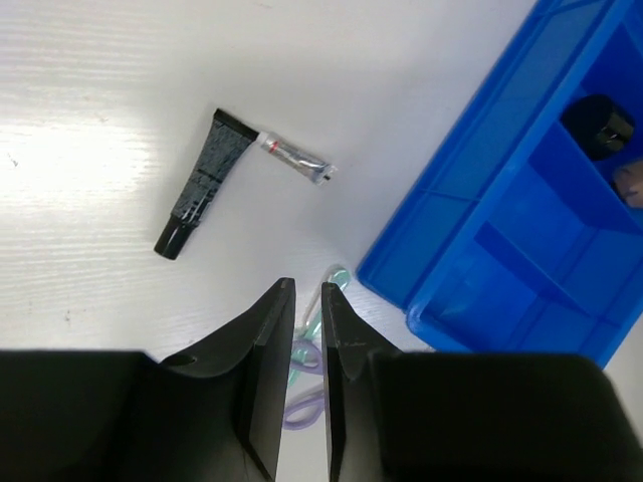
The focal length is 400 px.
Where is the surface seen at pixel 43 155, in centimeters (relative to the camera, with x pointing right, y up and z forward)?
(-15.7, 5.1, 22.1)

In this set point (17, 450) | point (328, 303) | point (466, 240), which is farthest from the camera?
point (466, 240)

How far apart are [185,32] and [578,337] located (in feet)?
1.227

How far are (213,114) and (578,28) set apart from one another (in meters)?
0.239

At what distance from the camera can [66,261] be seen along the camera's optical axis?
23.8 centimetres

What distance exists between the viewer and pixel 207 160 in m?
0.240

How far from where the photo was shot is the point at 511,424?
0.030 meters

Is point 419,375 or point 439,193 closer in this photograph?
point 419,375

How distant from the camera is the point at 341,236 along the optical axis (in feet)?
0.975

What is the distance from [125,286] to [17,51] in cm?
14.1

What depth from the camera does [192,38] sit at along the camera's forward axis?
233mm

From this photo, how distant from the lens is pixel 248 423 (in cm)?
6.6

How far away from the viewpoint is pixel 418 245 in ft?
0.870

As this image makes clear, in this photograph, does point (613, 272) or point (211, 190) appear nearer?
point (211, 190)

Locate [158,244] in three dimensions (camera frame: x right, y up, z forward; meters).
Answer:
(-0.101, 0.000, 0.244)

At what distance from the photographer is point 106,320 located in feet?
0.834

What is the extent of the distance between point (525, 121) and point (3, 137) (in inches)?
11.91

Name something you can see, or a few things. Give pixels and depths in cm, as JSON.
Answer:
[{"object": "table", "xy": [99, 80], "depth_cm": 22.2}, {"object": "black tube", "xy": [201, 186], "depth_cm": 24.0}]
